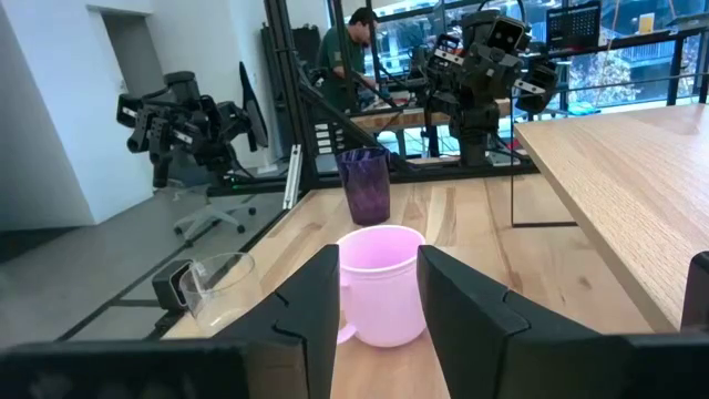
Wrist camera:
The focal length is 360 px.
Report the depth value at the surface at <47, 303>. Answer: Approx. 2.30m.
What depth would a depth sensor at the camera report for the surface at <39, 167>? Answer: Approx. 3.41m.
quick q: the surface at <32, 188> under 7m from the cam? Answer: Yep.
